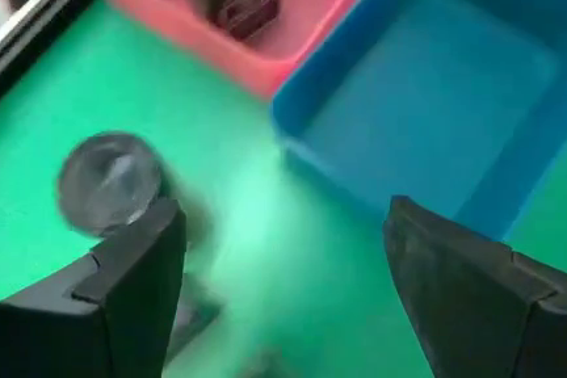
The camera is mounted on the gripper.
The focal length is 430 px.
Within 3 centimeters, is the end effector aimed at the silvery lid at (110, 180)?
nope
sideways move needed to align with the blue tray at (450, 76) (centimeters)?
With respect to the gripper tips, the lateral displacement of the blue tray at (450, 76) is 13.2 centimeters to the right.
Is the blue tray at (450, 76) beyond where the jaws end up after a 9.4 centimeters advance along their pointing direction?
yep
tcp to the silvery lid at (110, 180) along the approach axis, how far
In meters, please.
The axial distance from the jaws to the silvery lid at (110, 180) is 0.063 meters.
